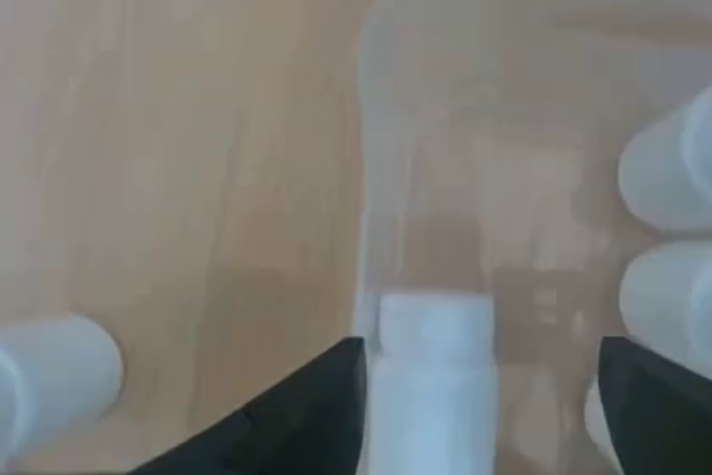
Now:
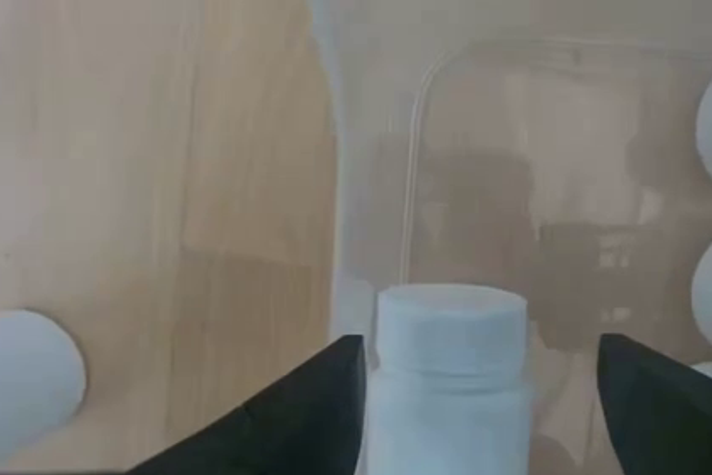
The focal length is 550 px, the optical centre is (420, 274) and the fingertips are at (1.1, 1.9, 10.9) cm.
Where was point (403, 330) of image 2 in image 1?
[403, 320]
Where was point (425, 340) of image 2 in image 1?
[420, 326]
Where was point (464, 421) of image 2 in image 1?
[451, 392]
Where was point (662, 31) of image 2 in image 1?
[592, 106]
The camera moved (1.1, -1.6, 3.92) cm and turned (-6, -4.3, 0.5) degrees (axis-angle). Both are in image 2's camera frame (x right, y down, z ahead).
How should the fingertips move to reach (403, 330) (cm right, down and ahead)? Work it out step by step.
Same point in image 1: (403, 320)
Lens distortion: small
Corrected for the turn = (403, 320) rotated by (6, 4.3, -0.5) degrees = (444, 262)
Shift in y = 262 - 330 = -68 px
Pixels from centre = 262 - 274 = -12 px
Depth = (focal length * move down - pixels from centre * move ahead) / shift = (550 * (-1.6) - (-12) * 3.92) / (-68) = (-880 - (-47.04)) / (-68) = -832.96 / (-68) = 12.2 cm
Right of the camera = (x - centre x) * depth / focal length = (403 - 420) * 12.2 / 550 = -0.4 cm
Down from the camera = (y - centre y) * depth / focal length = (330 - 274) * 12.2 / 550 = 1.2 cm
Offset = (right, down, depth) - fingertips = (-0.4, 1.2, 12.2) - (1.1, 1.9, 10.9) = (-1.5, -0.7, 1.3) cm
Between the fingers? maybe
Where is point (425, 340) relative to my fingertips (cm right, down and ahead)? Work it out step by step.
Same point in image 1: (420, 326)
Lens distortion: small
Corrected for the turn = (420, 326) rotated by (6, 4.3, -0.5) degrees = (462, 268)
Shift in y = 268 - 340 = -72 px
Pixels from centre = 268 - 274 = -6 px
Depth = (focal length * move down - pixels from centre * move ahead) / shift = (550 * (-1.6) - (-6) * 3.92) / (-72) = (-880 - (-23.52)) / (-72) = -856.48 / (-72) = 11.9 cm
Right of the camera = (x - centre x) * depth / focal length = (425 - 420) * 11.9 / 550 = 0.1 cm
Down from the camera = (y - centre y) * depth / focal length = (340 - 274) * 11.9 / 550 = 1.4 cm
Offset = (right, down, depth) - fingertips = (0.1, 1.4, 11.9) - (1.1, 1.9, 10.9) = (-1.0, -0.5, 1.0) cm
Between the fingers? maybe
